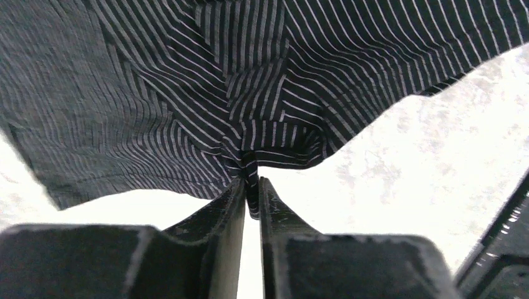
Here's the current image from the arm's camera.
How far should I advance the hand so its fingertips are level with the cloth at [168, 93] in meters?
0.051m
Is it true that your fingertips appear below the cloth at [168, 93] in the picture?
yep
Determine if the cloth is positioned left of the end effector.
yep
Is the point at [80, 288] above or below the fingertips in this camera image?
below
